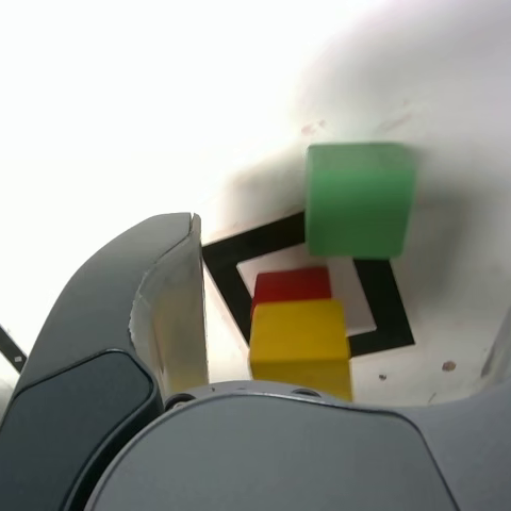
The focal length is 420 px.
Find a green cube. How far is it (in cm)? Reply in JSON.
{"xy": [361, 183], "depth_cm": 16.6}
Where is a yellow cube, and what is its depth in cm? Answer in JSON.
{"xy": [299, 343], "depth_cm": 17.4}
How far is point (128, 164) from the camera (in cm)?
22.5
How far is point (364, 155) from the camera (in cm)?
18.0
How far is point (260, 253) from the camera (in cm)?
23.7
